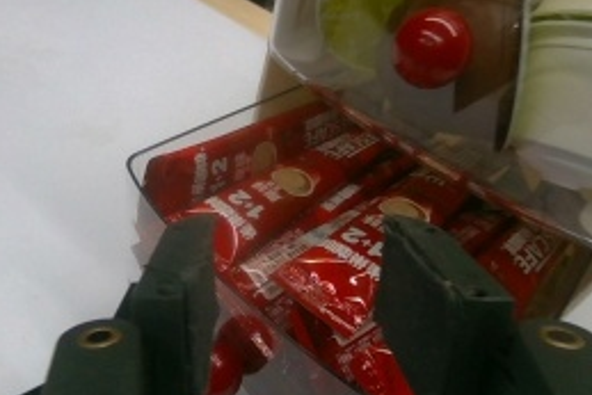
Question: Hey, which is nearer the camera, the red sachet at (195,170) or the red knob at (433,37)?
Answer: The red knob is in front.

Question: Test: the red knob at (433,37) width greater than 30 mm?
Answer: no

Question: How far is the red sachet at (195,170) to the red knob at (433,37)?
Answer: About 8.6 cm.

